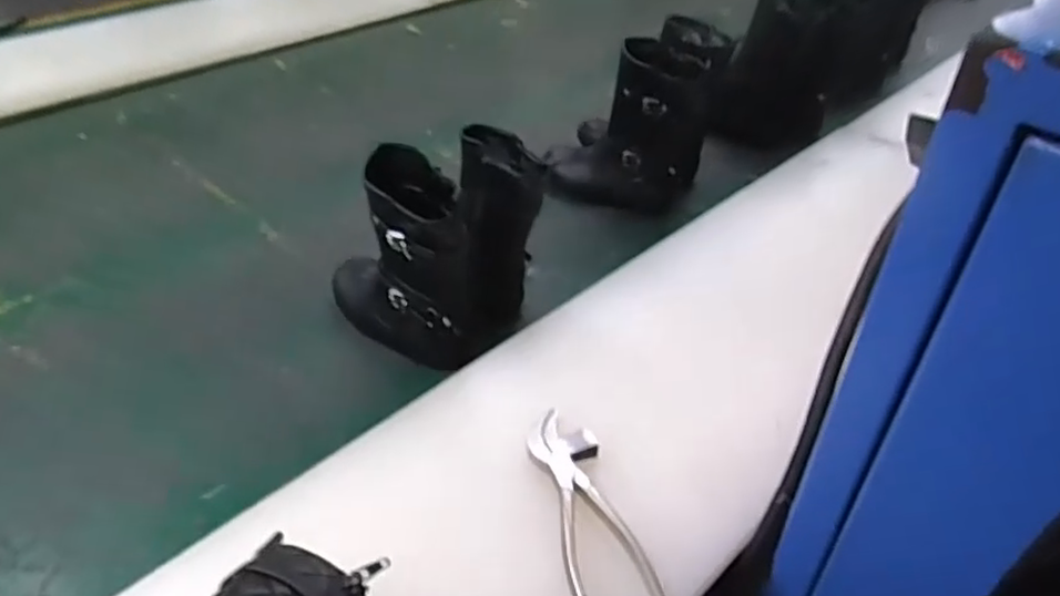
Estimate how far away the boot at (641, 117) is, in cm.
83.0
